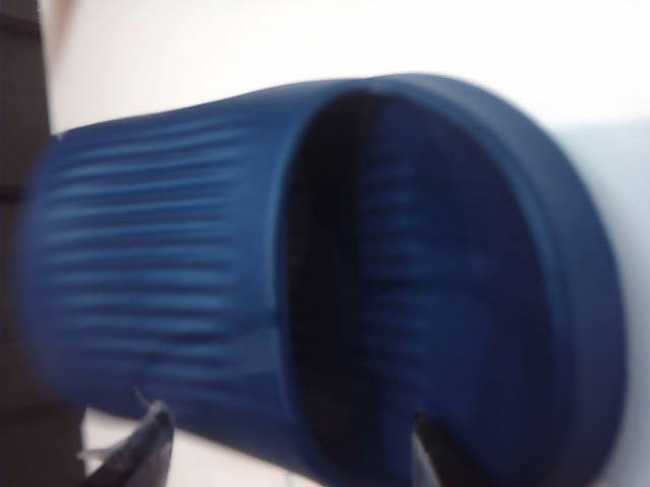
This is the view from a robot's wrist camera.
Question: Which is nearest the camera out of point (122, 50) and point (561, 109)? Return JSON.
Answer: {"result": "point (561, 109)"}

Question: How far into the scene is point (610, 212), counting from the camera (metres)? Return JSON.
Answer: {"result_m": 0.096}

Question: From the camera's point of view, is point (548, 64) or point (161, 25) farther away? Return JSON.
Answer: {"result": "point (161, 25)"}

Question: Camera distance of point (578, 123) (metres)? Return JSON.
Answer: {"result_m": 0.099}

Question: What distance is point (304, 47) from the camera at (metres)? Return JSON.
Answer: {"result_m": 0.170}

Question: What's the straight distance from point (578, 123) over to point (122, 50) (metres)? Return JSON.
Answer: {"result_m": 0.330}

